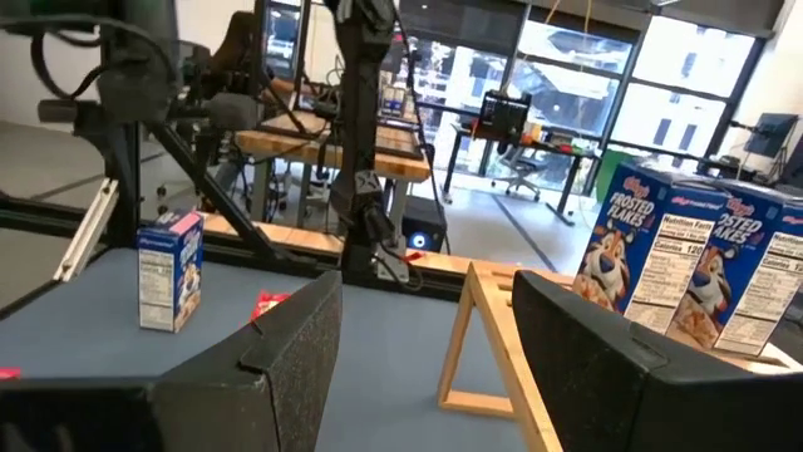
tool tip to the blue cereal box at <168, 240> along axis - 30 centimetres
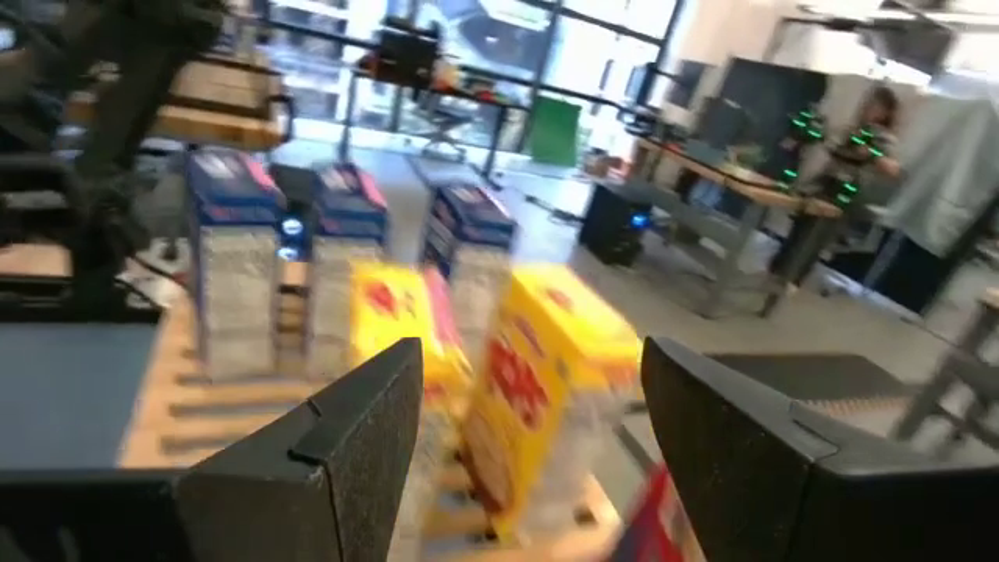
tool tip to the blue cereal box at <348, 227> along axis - 19 centimetres
